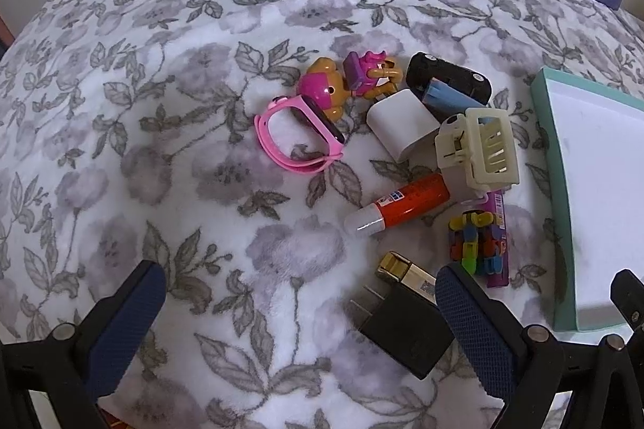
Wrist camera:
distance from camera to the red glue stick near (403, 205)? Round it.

20 centimeters

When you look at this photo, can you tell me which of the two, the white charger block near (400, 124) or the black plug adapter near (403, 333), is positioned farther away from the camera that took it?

the white charger block

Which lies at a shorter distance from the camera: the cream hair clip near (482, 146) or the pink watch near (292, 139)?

the cream hair clip

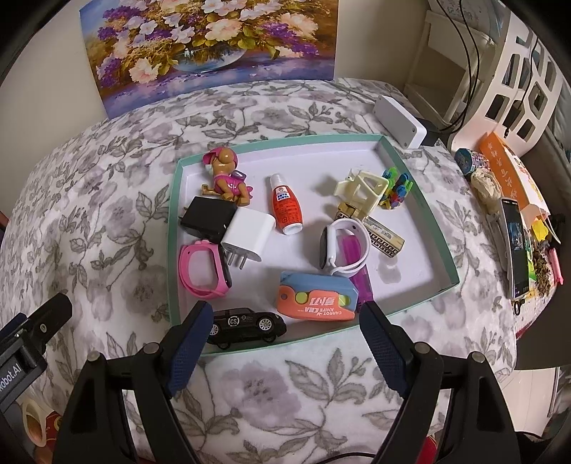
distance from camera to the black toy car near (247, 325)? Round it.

17 centimeters

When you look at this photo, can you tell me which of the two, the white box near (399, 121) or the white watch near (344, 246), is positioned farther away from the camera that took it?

the white box

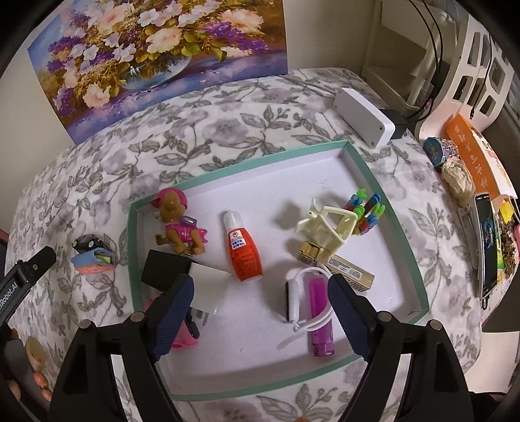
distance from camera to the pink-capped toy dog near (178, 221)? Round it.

20 centimeters

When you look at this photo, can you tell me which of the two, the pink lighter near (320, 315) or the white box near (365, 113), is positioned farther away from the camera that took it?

the white box

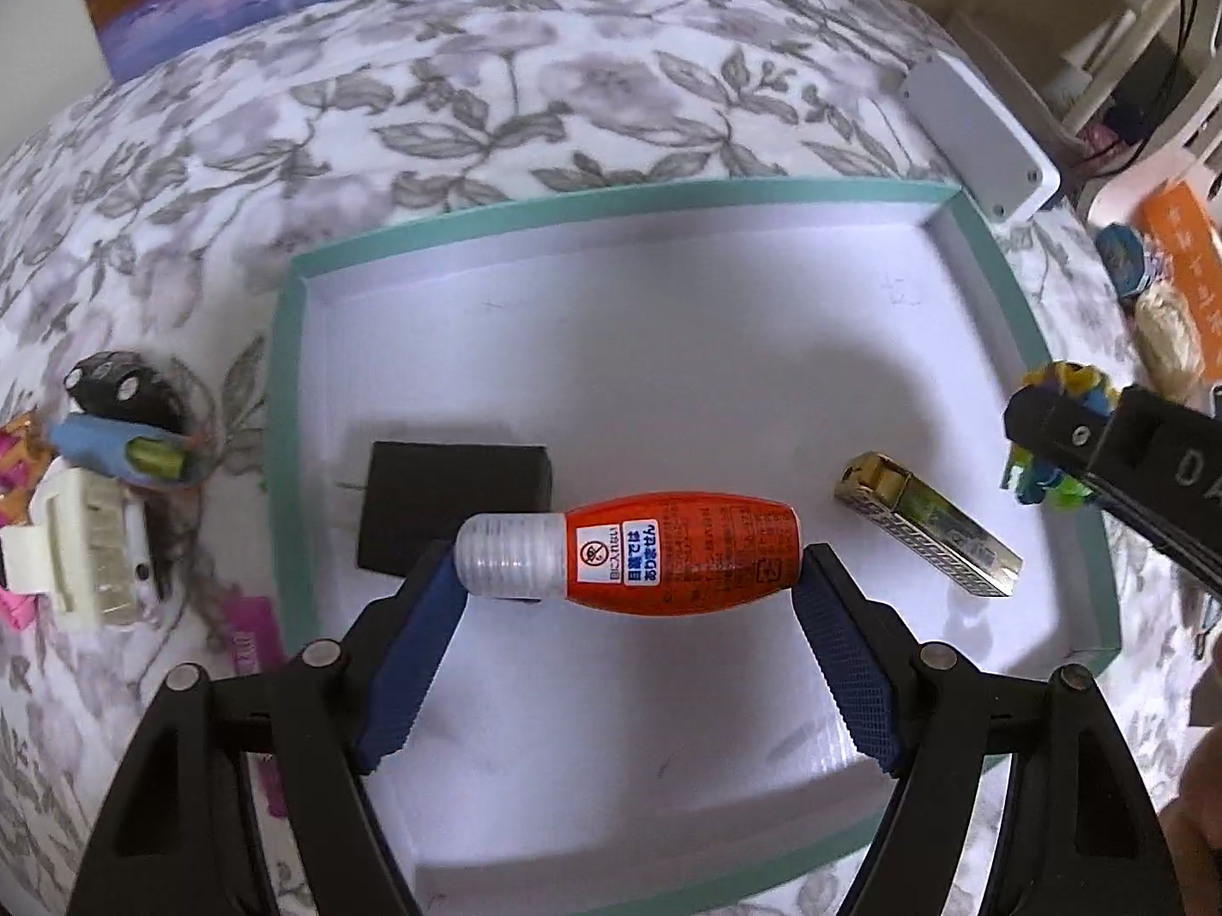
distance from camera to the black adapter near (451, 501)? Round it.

13 centimeters

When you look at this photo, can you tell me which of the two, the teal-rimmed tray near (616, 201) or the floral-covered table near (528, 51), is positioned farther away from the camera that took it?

the floral-covered table

